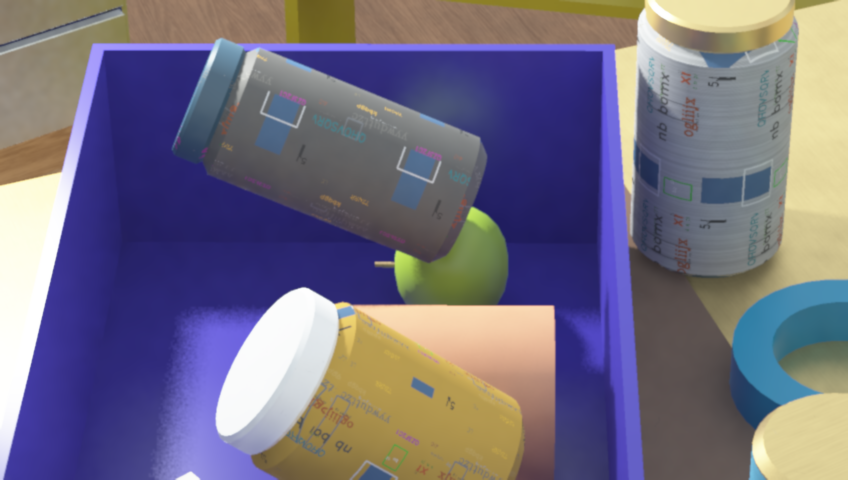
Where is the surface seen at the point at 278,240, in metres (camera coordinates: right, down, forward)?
(-0.076, 0.000, 1.389)

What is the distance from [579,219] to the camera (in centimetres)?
137.7

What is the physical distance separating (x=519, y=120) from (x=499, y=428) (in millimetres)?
299

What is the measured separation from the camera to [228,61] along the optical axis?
1.233 m

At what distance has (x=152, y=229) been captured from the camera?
138.7 cm

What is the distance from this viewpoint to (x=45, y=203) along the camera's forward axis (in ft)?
4.684

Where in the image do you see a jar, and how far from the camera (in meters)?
(332, 151), 1.230 meters

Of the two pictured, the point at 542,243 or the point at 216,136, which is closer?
the point at 216,136

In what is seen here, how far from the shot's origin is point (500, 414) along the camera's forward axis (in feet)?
3.551

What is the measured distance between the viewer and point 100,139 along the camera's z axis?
1.315 meters

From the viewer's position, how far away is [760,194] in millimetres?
1335

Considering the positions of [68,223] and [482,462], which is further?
[68,223]

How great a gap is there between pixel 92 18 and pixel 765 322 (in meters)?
1.328

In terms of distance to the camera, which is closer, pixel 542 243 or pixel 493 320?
pixel 493 320

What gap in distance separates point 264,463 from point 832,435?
0.232 m

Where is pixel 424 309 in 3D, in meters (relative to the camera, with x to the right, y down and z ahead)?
(0.000, 0.031, 1.197)

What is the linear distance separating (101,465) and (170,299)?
13.2cm

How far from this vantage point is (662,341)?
52.01 inches
